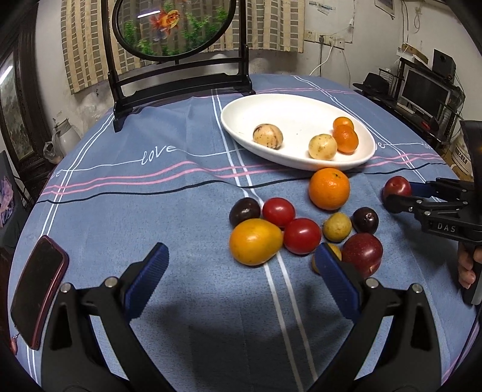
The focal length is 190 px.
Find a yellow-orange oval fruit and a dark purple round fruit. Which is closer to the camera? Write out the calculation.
Yellow-orange oval fruit: at (255, 241), depth: about 12.7 cm
Dark purple round fruit: at (244, 212), depth: about 15.9 cm
Comparison: 12.7 < 15.9
Answer: yellow-orange oval fruit
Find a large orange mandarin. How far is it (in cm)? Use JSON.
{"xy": [329, 188], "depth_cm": 16.4}
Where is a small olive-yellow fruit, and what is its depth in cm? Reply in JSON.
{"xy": [336, 227], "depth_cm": 14.5}
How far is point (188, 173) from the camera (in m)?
0.210
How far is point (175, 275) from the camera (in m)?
0.136
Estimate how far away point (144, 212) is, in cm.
18.2
